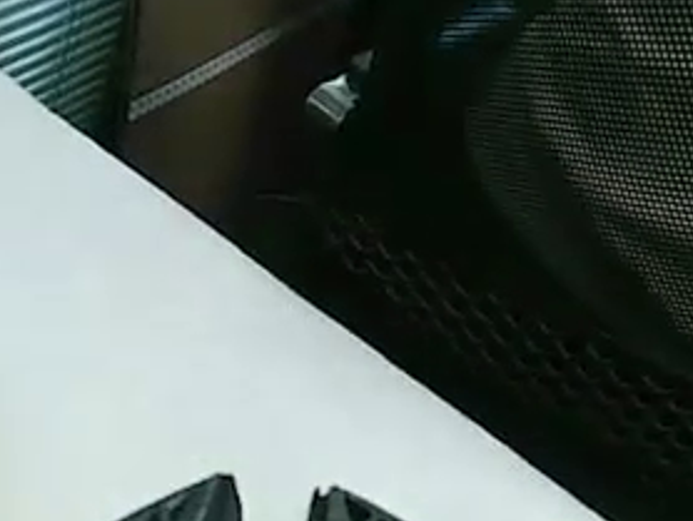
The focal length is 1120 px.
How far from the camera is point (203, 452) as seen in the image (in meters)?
0.329

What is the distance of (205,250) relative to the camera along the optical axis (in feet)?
1.251

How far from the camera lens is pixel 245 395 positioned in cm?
34.8

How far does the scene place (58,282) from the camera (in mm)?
352

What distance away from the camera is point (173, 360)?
34.8 cm

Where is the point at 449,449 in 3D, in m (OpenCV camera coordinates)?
(0.034, 0.062, 0.362)

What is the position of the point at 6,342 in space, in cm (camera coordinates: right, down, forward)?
(-10.1, 2.4, 33.1)

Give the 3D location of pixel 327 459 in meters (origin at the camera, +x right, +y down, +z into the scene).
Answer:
(-0.006, 0.062, 0.343)

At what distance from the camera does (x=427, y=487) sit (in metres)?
0.350

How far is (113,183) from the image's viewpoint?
387 mm

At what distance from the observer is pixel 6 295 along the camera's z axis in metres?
0.342

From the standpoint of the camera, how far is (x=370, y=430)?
1.168 ft
